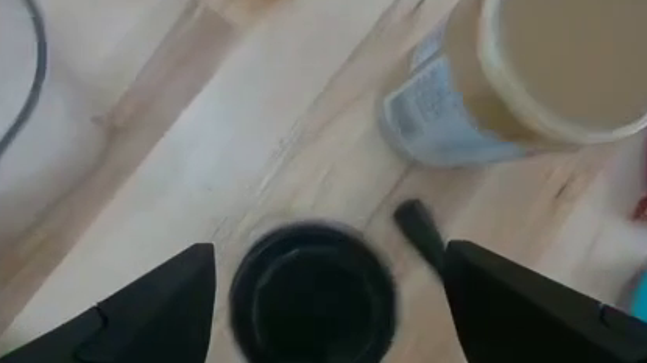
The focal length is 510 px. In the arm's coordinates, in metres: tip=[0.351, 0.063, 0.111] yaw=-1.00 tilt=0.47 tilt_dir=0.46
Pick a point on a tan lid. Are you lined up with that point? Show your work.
Tan lid: at (569, 41)
Spot straight below the gripper: (328, 261)
Gap right in the picture ≈ 0.064 m
Gap up in the picture ≈ 0.057 m
Picture right, in the arm's axes = (cos(yaw), sin(yaw)) = (cos(-1.00), sin(-1.00)) = (0.540, -0.841)
Picture up, in the arm's axes = (-sin(yaw), cos(yaw)) = (0.841, 0.540)
Move = gap right × picture right + gap up × picture up = 0.064 × (0.540, -0.841) + 0.057 × (0.841, 0.540) = (0.082, -0.023) m
Target = tip + move = (0.351, 0.063) + (0.082, -0.023) = (0.433, 0.040) m
Distance to move = √(0.082² + (-0.023)²) = 0.085 m
Lined up (within 0.02 m)? 0.085 ≥ 0.02, so no
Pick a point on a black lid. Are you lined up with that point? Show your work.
Black lid: at (312, 306)
Spot straight below the gripper: (328, 261)
Gap right in the picture ≈ -0.004 m
Gap up in the picture ≈ -0.010 m
Picture right, in the arm's axes = (cos(yaw), sin(yaw)) = (cos(-1.00), sin(-1.00)) = (0.540, -0.841)
Picture up, in the arm's axes = (-sin(yaw), cos(yaw)) = (0.841, 0.540)
Move = gap right × picture right + gap up × picture up = -0.004 × (0.540, -0.841) + (-0.010) × (0.841, 0.540) = (-0.011, -0.002) m
Target = tip + move = (0.351, 0.063) + (-0.011, -0.002) = (0.340, 0.061) m
Distance to move = √((-0.011)² + (-0.002)²) = 0.011 m
Lined up (within 0.02 m)? 0.011 < 0.02, so yes
